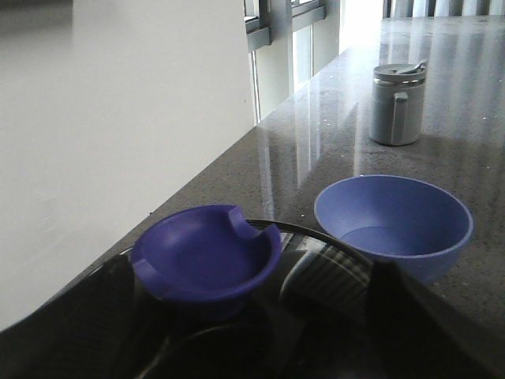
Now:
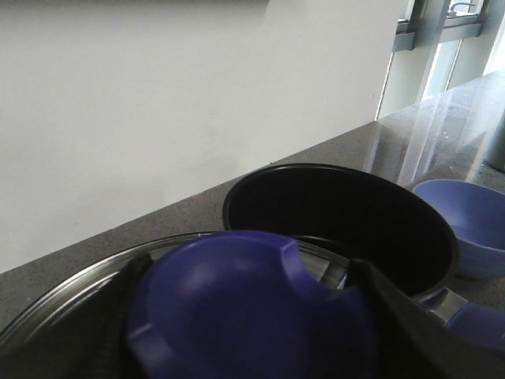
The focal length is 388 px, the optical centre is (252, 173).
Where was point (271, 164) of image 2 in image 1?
[150, 217]
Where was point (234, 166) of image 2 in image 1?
[101, 237]
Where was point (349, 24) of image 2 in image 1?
[192, 31]
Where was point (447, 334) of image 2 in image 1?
on the gripper
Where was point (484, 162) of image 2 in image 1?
[371, 140]
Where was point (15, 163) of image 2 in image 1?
out of view
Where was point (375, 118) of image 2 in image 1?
[255, 123]
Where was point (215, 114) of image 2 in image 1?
[43, 184]
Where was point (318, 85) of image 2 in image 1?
[179, 107]
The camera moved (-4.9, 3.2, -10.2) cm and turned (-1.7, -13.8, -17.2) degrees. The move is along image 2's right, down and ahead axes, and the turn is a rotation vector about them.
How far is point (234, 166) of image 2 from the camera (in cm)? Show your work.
Same point in image 1: (101, 237)
Lens distortion: small
Corrected for the turn = (101, 237) rotated by (1.7, 13.8, 17.2) degrees = (191, 191)
Parallax in x = 191 − 234 = -43 px
Pixels from centre = 191 − 252 = -61 px
Depth = (focal length × move right − pixels from centre × move ahead) ÷ parallax = (388 × (-4.9) − (-61) × (-10.2)) ÷ (-43) = (-1901.2 − 622.2) ÷ (-43) = -2523.4 ÷ (-43) = 58.7 cm
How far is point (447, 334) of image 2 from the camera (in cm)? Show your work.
Same point in image 1: it moves with the camera, so can't triangulate
Depth by eye ≈ 7.1 cm
